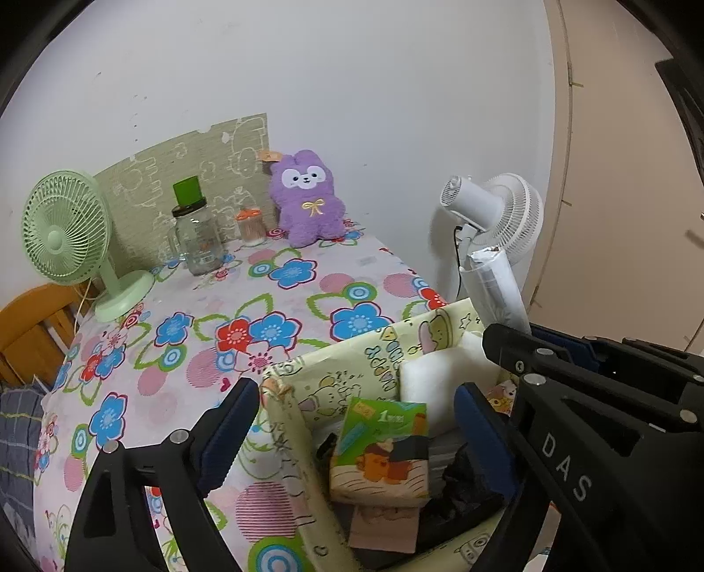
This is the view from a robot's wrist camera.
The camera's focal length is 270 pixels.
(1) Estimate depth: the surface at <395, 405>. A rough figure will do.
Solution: I'd estimate 18 centimetres.
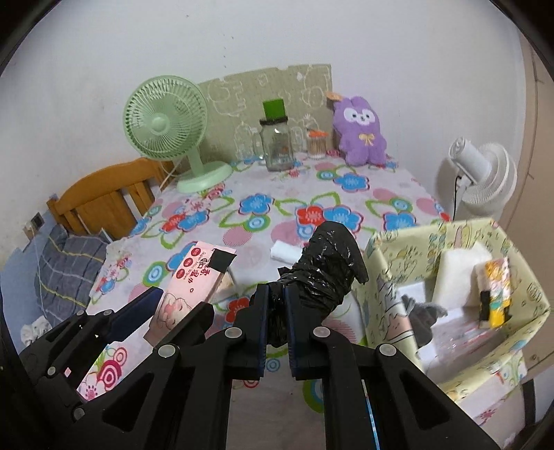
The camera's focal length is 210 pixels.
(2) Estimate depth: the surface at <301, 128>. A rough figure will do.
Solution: I'd estimate 61 centimetres.
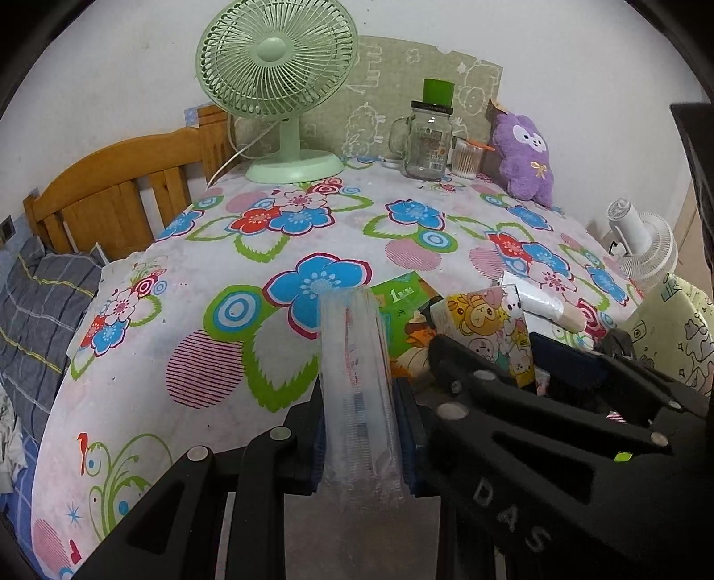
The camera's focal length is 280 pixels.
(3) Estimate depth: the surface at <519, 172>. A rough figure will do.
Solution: I'd estimate 42 centimetres.
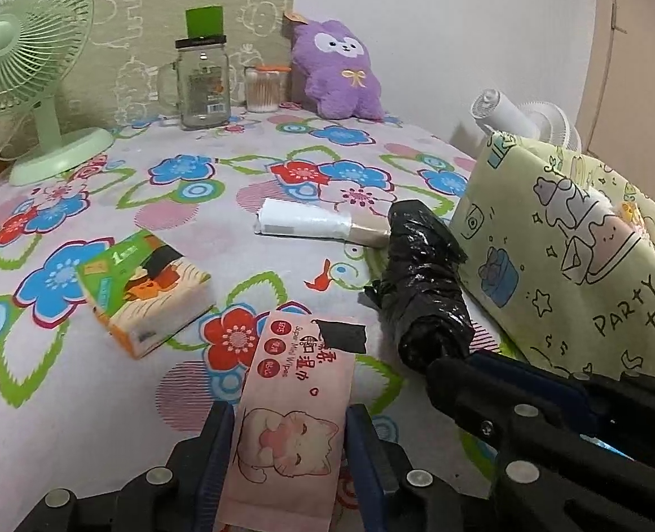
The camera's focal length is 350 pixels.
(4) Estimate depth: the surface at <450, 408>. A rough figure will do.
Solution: I'd estimate 11 centimetres.
